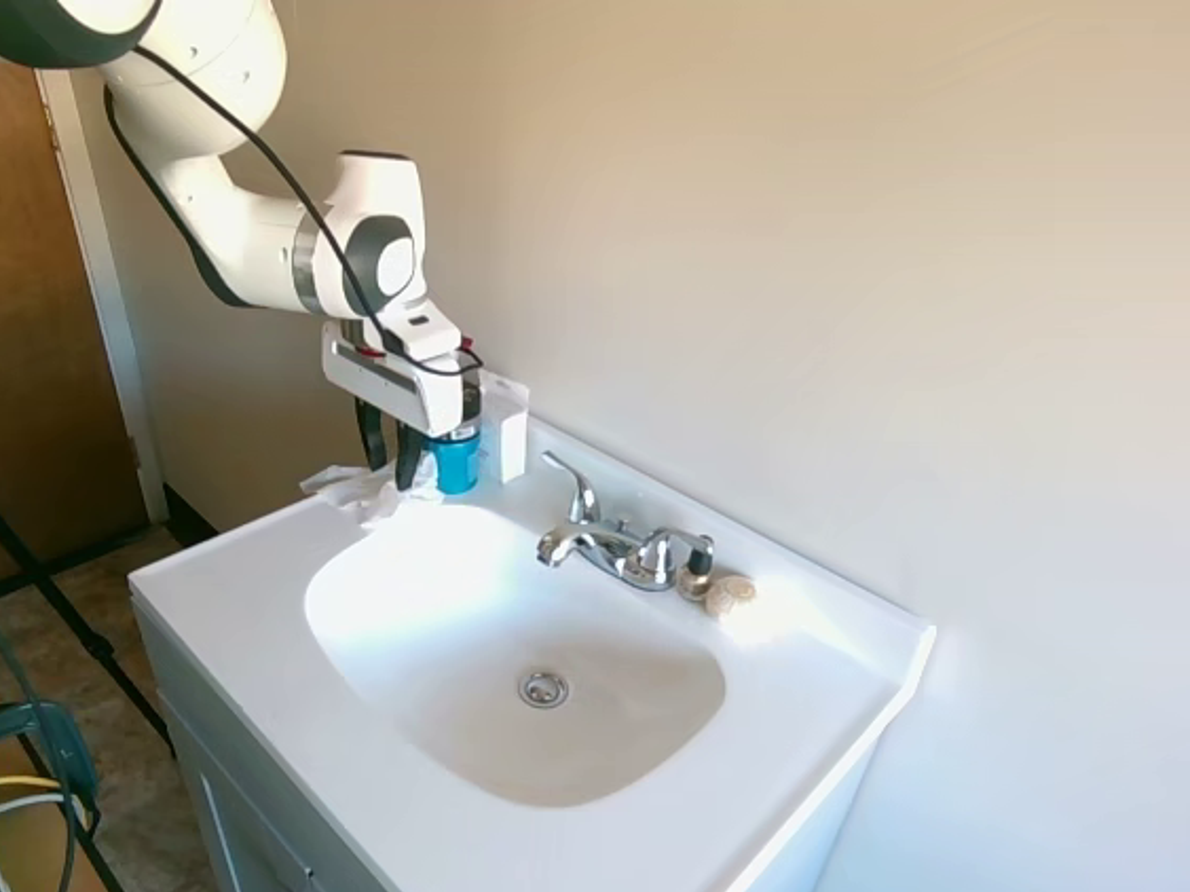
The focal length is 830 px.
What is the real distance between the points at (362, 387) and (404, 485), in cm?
11.4
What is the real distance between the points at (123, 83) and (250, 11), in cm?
8.4
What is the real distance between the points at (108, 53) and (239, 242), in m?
0.359
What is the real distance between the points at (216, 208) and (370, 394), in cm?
25.5
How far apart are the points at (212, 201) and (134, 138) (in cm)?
10.8
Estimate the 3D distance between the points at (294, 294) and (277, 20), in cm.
23.8
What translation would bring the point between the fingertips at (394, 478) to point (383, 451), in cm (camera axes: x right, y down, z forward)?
-1.3, -3.1, 0.6
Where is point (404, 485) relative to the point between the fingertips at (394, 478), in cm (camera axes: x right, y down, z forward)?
1.6, 0.8, -3.0
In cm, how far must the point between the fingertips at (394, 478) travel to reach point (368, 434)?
5.8
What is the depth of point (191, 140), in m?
0.520
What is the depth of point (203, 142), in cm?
52.1
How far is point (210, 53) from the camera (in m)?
0.461
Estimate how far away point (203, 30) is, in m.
0.450
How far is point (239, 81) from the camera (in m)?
0.486
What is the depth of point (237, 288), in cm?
71.9
